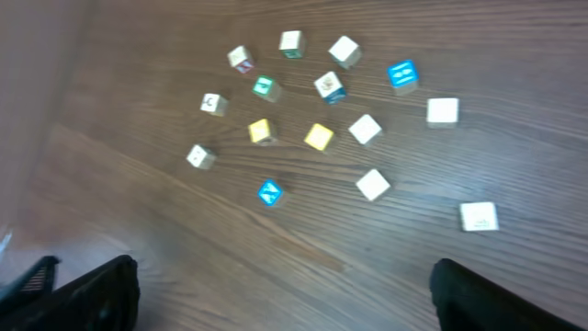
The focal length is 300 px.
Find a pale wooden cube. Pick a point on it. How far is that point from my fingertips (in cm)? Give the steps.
Where the fingertips would meet: at (290, 273), depth ≈ 9.5 cm
Pale wooden cube: at (479, 211), depth ≈ 31.5 cm
Forward = object depth − fingertip depth = 31.5 − 9.5 = 22.0 cm
Right of the fingertips ≈ 20.0 cm
Down from the fingertips ≈ 1.6 cm
Total distance = √(forward² + right² + down²) = √(22.0² + 20.0² + 1.6²) = 29.8 cm
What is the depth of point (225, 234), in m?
0.487
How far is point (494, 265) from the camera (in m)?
0.324
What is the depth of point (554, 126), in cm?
32.4
